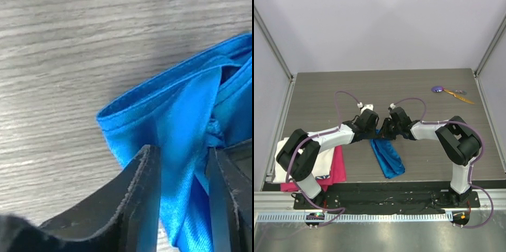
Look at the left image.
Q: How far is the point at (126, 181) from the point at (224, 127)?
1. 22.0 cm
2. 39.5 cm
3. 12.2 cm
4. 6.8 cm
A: 4.
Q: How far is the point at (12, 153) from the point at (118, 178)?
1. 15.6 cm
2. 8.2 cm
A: 2.
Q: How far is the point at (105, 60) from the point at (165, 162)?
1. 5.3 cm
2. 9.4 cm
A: 1.
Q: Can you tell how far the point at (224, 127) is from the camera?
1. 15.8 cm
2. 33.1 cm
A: 1.
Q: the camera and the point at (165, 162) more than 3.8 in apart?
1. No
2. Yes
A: 2.
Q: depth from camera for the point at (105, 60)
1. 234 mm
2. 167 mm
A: 2.
